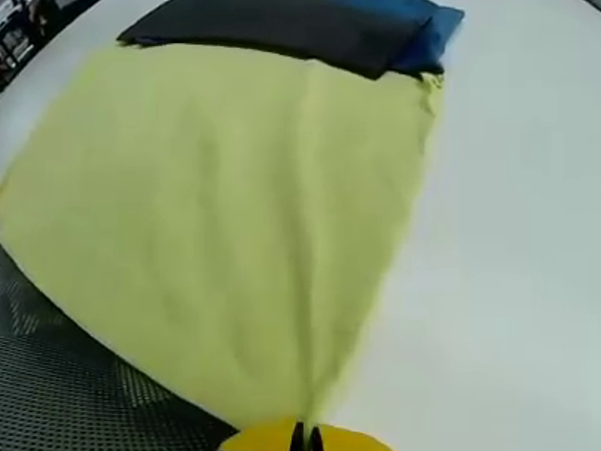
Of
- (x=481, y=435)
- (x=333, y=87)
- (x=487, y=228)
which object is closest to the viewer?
(x=481, y=435)

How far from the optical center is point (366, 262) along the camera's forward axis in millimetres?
131

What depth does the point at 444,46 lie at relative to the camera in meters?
0.20

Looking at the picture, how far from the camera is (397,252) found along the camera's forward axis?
131 mm

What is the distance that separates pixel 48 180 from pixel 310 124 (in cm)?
20.8

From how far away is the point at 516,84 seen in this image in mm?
182

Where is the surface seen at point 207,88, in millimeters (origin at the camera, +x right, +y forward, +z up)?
(-63, 197, 97)

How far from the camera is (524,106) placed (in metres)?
0.17

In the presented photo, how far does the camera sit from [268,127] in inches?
6.74

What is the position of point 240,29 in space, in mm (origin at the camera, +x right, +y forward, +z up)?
(-49, 228, 171)

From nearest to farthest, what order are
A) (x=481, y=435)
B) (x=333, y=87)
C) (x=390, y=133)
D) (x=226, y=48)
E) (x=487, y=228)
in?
(x=481, y=435) → (x=487, y=228) → (x=390, y=133) → (x=333, y=87) → (x=226, y=48)

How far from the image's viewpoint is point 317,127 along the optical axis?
0.17 meters

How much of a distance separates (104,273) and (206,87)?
0.14 m

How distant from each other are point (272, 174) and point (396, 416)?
0.12m

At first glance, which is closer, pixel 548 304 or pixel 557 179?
pixel 548 304

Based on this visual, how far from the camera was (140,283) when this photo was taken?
0.475 ft

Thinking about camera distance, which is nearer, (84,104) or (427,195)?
(427,195)

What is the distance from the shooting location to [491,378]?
3.99 inches

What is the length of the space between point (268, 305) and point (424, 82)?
0.552 ft

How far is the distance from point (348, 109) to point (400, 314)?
0.12m

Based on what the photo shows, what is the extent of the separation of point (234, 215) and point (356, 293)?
0.07 meters

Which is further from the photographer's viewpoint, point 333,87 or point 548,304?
point 333,87

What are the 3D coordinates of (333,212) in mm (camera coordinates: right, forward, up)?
(15, 143, 6)
